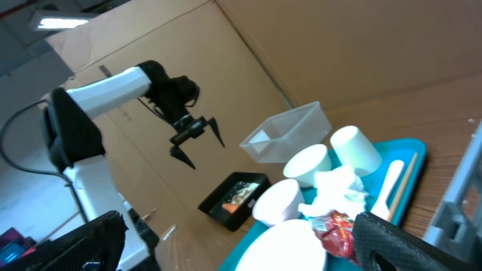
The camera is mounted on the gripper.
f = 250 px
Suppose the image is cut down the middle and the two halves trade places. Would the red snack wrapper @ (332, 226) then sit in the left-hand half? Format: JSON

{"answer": "yes"}

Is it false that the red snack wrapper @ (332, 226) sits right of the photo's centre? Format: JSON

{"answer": "no"}

